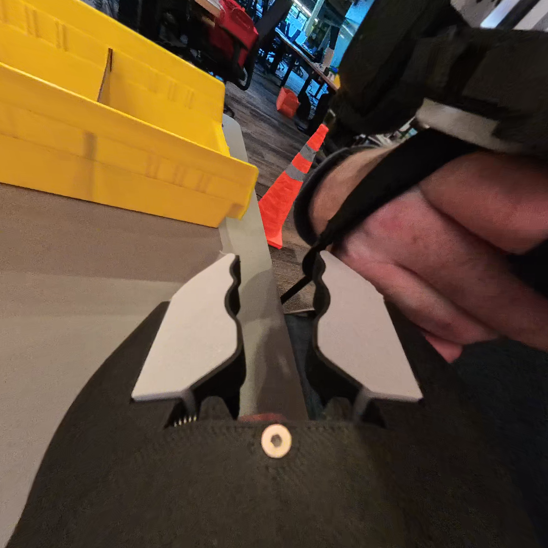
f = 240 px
### Which one is deeper in the image, the orange cone at (289,190) or the grey table at (85,298)?
orange cone

### I'm checking: the black strap at (380,190) further than 60 millimeters from the camera?
Yes.

### How much farther from the viewer is pixel (403,119) than pixel (370,418) in mm? No need to be exact. Just the number.
52

